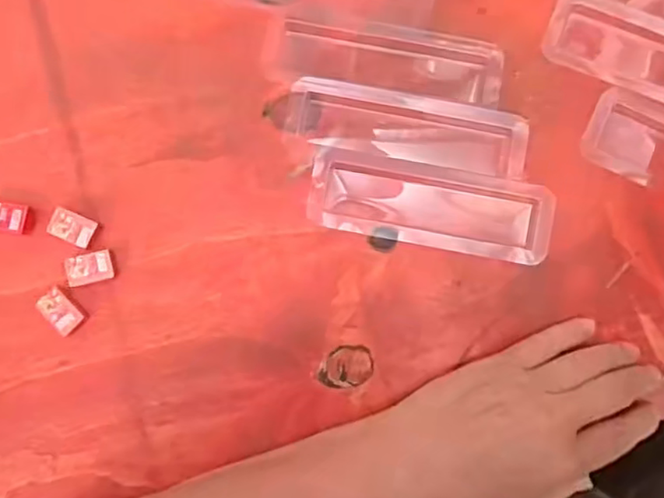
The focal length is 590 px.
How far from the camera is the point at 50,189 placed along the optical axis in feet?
1.109

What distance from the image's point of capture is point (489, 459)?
0.975 ft

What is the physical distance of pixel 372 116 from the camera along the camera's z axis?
1.129 ft

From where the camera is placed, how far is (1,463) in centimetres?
33.0

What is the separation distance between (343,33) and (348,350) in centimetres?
18.8

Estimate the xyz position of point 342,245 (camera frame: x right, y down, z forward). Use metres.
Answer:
(0.006, -0.002, 0.344)

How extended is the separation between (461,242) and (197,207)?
0.157m

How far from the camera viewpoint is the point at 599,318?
34.2 cm

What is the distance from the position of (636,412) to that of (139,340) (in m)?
0.282

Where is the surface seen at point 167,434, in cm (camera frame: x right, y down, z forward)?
(-9.5, 10.7, 33.8)

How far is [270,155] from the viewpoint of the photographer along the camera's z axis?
0.343m

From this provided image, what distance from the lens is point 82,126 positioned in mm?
344

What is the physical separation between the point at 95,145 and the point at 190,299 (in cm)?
10.6

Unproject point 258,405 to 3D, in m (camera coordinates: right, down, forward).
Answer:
(-0.043, 0.090, 0.339)

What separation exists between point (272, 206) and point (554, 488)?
8.40 inches

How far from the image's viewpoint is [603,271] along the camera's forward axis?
1.124 feet

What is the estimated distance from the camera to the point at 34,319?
0.330 metres

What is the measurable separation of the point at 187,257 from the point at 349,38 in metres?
0.162
